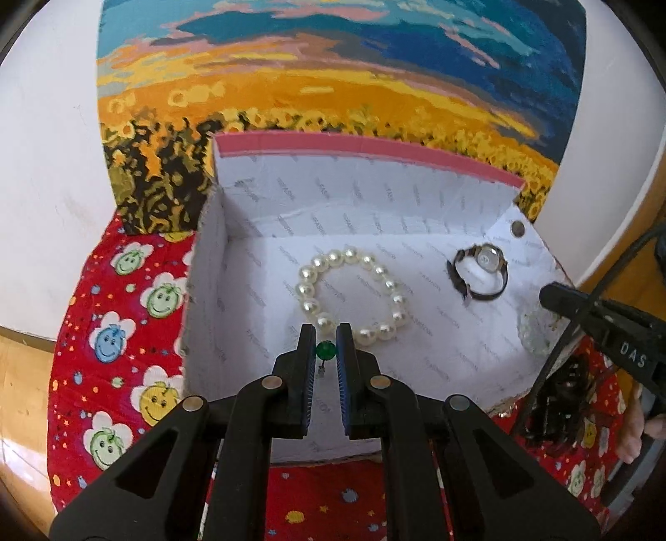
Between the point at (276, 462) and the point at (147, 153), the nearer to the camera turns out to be the point at (276, 462).
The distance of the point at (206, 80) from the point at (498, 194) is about 27 cm.
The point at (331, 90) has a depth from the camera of 15 cm.
